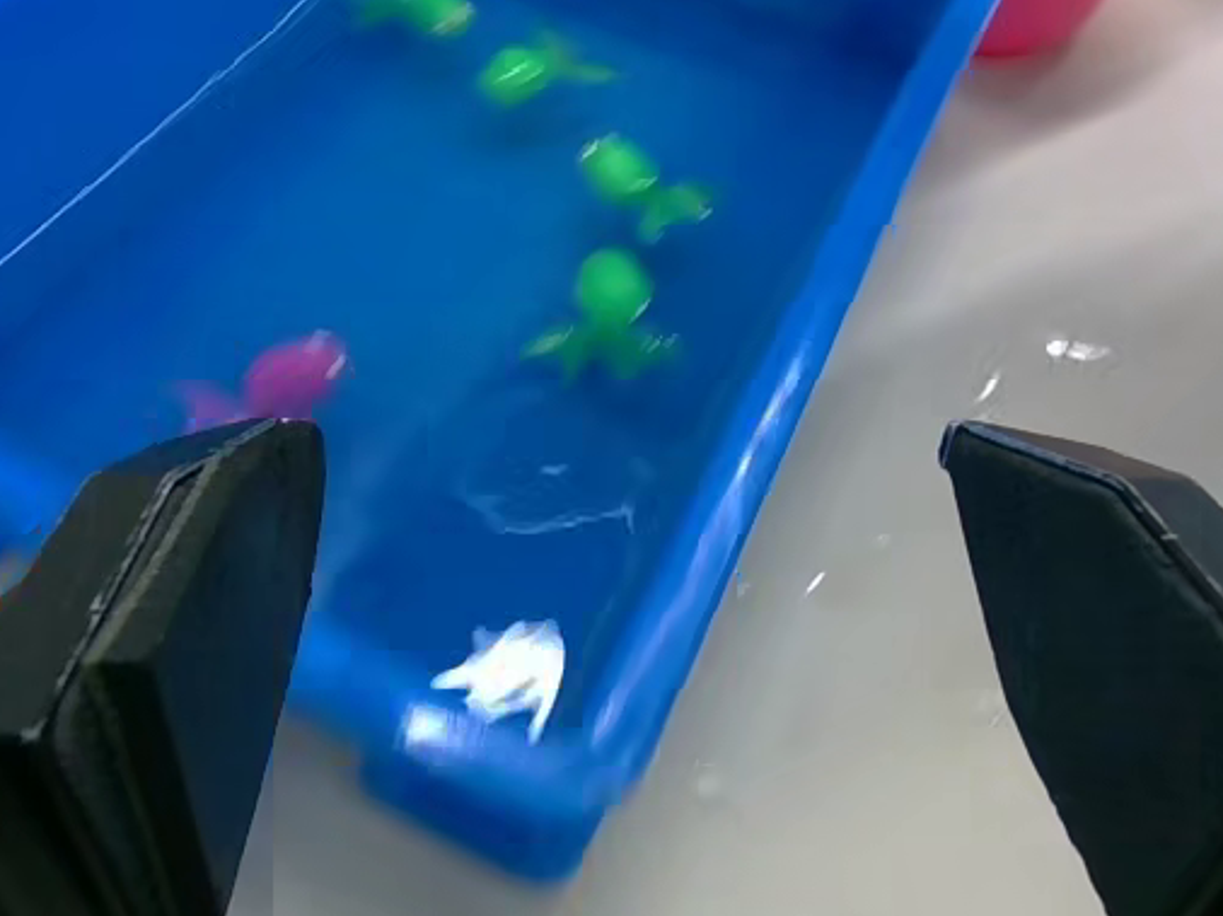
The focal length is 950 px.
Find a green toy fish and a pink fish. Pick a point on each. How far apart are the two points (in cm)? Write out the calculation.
Green toy fish: at (617, 167), depth ≈ 25.3 cm
Pink fish: at (288, 375), depth ≈ 21.8 cm
Gap in the image plane ≈ 9.8 cm
Depth gap = 25.3 - 21.8 = 3.5 cm
Total distance = √(gap in the image plane² + depth gap²) = √(9.8² + 3.5²) = 10.4 cm
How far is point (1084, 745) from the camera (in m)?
0.075
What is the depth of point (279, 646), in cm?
8.5
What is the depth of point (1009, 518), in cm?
8.8
